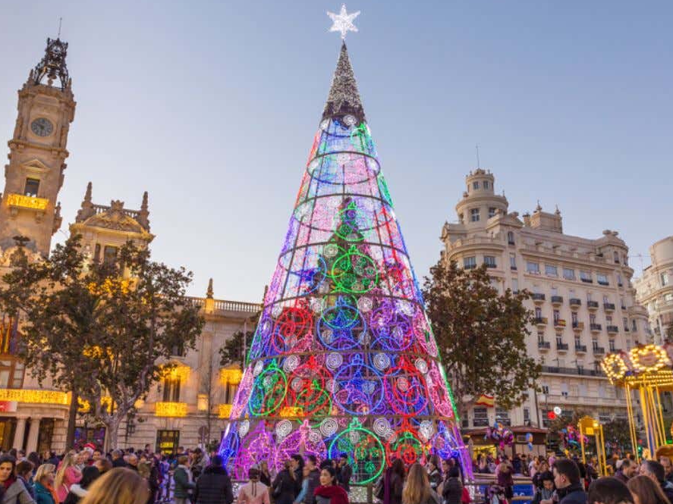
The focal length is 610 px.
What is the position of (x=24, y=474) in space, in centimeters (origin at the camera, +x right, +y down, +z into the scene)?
(-354, 252, 703)

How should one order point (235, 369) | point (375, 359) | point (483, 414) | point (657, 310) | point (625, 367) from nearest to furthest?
1. point (375, 359)
2. point (625, 367)
3. point (235, 369)
4. point (483, 414)
5. point (657, 310)

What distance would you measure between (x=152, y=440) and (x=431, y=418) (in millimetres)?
26056

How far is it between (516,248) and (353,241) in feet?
140

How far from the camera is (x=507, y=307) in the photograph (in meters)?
26.1

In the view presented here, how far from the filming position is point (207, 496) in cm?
807

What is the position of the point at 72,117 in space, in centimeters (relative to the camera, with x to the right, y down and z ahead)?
(-1881, -958, 4335)

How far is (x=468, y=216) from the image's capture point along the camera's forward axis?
62619 millimetres

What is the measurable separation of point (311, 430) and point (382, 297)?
12.1ft

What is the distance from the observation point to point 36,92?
4145 centimetres

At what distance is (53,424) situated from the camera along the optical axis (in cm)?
3498

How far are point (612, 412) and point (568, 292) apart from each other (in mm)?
11164

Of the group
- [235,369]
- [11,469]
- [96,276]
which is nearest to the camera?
[11,469]

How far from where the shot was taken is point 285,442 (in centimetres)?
1416

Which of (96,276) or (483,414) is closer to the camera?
(96,276)

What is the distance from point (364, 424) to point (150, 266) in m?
14.1

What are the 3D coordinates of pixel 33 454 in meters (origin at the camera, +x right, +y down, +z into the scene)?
(-5.45, 3.63, 11.12)

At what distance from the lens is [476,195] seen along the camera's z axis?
203 ft

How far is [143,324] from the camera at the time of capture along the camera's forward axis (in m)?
24.2

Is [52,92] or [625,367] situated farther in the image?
[52,92]

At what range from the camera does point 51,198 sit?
3957 centimetres

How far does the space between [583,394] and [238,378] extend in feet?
101

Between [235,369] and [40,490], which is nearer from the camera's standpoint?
[40,490]
